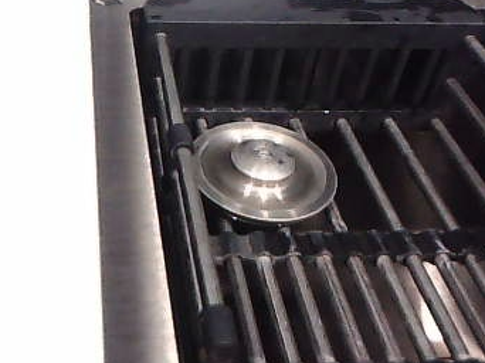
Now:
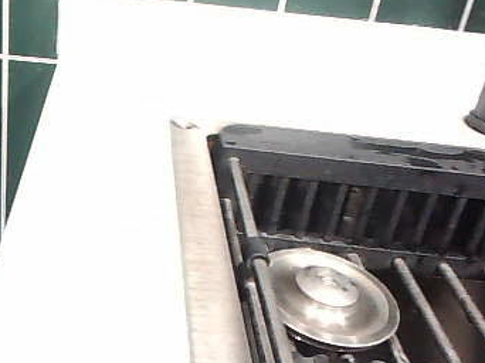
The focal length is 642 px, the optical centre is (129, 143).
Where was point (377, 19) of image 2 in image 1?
out of view
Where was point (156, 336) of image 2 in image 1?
[66, 249]
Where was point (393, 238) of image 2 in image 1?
[335, 99]
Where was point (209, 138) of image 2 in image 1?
[132, 13]
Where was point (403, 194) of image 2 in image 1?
[343, 53]
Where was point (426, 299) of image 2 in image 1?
[367, 159]
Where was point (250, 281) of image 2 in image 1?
[175, 171]
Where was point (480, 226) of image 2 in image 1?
[425, 76]
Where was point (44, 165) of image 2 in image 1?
out of view
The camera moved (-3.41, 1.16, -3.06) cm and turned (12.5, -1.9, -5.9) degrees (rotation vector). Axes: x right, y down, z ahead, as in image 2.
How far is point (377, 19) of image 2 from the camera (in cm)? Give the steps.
In image 1: out of view, so can't triangulate
Depth by eye: about 54.4 cm
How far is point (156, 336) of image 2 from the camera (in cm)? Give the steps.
In image 1: (66, 249)
Lens distortion: small
Corrected for the turn = (66, 249) rotated by (-12.5, 1.9, 5.9) degrees = (66, 393)
Disparity in x = 66 - 156 = -90 px
Pixels from centre = 66 - 129 = -63 px
Depth = (focal length * move right - pixels from centre * move ahead) / disparity = (642 * (-3.41) - (-63) * (-3.06)) / (-90) = (-2189.22 - 192.78) / (-90) = -2382 / (-90) = 26.5 cm
